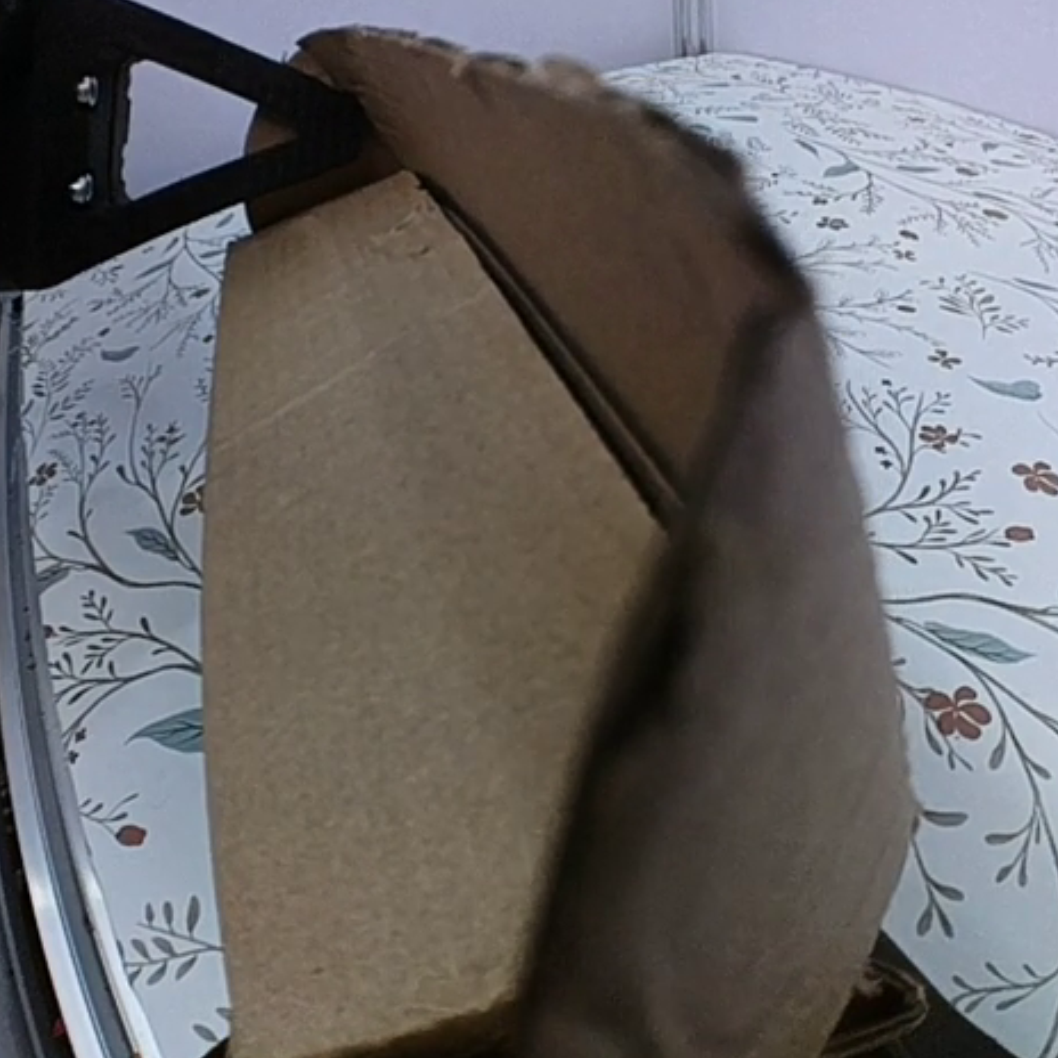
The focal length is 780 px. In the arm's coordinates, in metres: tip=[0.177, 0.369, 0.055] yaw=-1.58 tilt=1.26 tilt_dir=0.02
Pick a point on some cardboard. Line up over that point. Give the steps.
Cardboard: pixel (420, 445)
Going straight down, the gripper lands at: (598, 915)
Error right in the picture ~ -0.014 m
Error up in the picture ~ 0.032 m
Picture right, in the arm's axes = (cos(yaw), sin(yaw)) = (cos(-1.58), sin(-1.58)) = (-0.009, -1.000)
Picture up, in the arm's axes = (-sin(yaw), cos(yaw)) = (1.000, -0.009)
Move = error right * picture right + error up * picture up = -0.014 * (-0.009, -1.000) + 0.032 * (1.000, -0.009) = (0.032, 0.014) m
Target = tip + move = (0.177, 0.369) + (0.032, 0.014) = (0.209, 0.383) m
Length of the move = sqrt(0.032**2 + 0.014**2) = 0.035 m
Lined up to begin with (within 0.02 m)? 0.035 >= 0.02, so no
